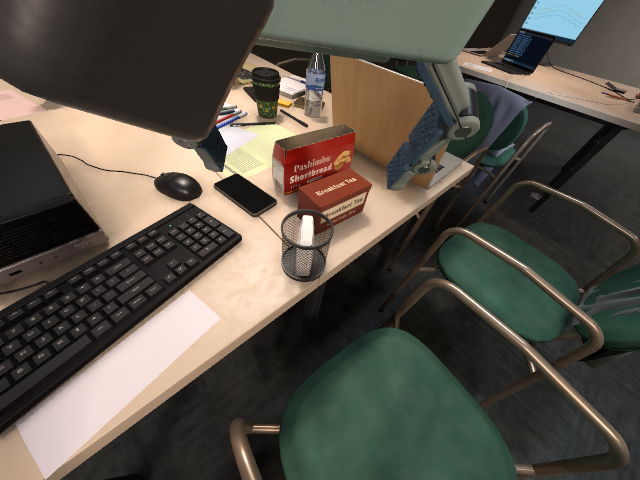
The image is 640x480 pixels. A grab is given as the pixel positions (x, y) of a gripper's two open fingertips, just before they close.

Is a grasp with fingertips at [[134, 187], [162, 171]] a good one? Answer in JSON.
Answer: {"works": false, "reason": "misses"}

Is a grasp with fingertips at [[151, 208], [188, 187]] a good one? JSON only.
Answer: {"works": false, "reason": "finger_hits_object"}

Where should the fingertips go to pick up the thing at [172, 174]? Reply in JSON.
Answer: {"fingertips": [[167, 198], [201, 185]]}

